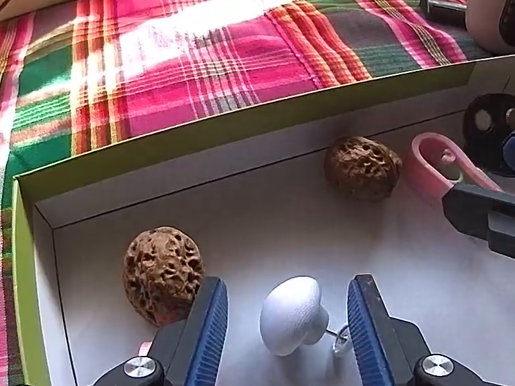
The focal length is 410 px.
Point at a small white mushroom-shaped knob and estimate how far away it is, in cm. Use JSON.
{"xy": [290, 314], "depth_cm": 11.5}
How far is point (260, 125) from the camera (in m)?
0.154
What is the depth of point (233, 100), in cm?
20.0
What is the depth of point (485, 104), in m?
0.178
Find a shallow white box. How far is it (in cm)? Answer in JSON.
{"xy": [38, 236], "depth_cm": 13.0}
